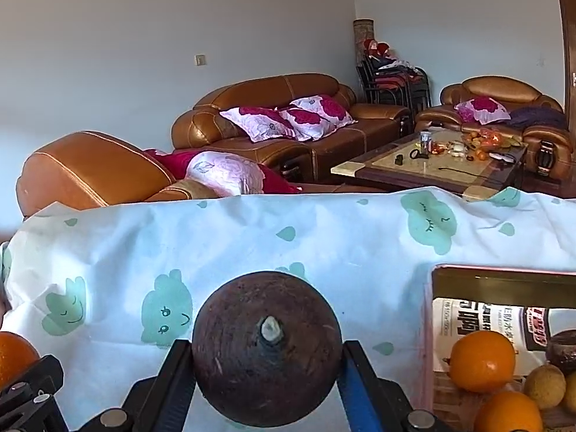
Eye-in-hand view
**Leaving out the nearer of the orange seen at column 482, row 361 and the dark purple round fruit seen at column 264, row 338 to the camera, is the dark purple round fruit seen at column 264, row 338 the one left?**
no

**If we cropped this photo down to only its left half, would the orange seen at column 482, row 361 still be in it?**
no

**Were both items moved onto the same ray from the camera without changing their distances, which would be the occluder, the orange seen at column 482, row 361 or the dark purple round fruit seen at column 264, row 338?**
the dark purple round fruit

**If the orange seen at column 482, row 361 is struck on the side facing away from the dark purple round fruit seen at column 264, row 338, which way does it get knocked from the camera's view, right or left?**
left

